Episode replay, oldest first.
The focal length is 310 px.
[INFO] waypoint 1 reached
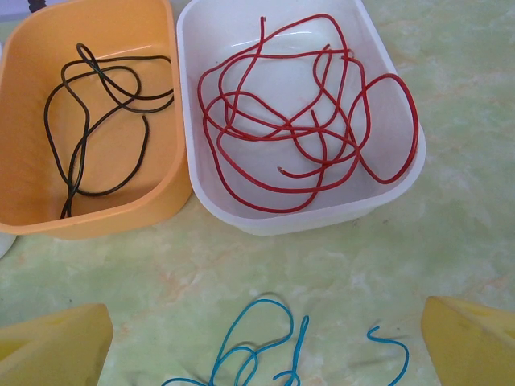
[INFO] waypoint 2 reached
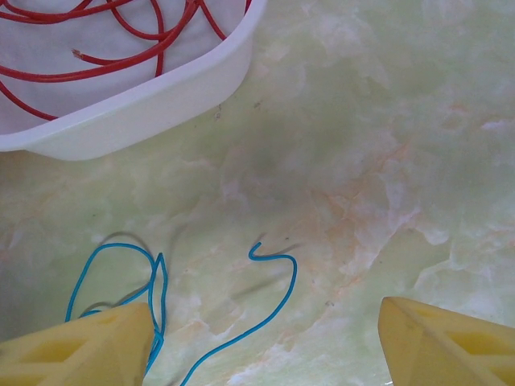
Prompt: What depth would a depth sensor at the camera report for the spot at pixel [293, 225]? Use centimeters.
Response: 17.8 centimeters.

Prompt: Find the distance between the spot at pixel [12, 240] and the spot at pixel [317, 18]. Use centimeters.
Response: 22.8 centimeters.

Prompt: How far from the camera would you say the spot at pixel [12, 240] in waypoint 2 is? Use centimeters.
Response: 17.9 centimeters.

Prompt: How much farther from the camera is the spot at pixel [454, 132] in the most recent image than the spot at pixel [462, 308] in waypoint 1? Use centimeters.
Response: 10.4 centimeters.

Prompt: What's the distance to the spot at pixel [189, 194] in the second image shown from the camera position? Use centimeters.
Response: 18.2 centimeters.

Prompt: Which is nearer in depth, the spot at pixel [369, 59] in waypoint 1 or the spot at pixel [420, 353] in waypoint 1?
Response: The spot at pixel [420, 353] in waypoint 1.

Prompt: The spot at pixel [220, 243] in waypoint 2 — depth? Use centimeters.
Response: 17.7 centimeters.

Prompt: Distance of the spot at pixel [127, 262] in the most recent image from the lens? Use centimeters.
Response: 17.6 centimeters.

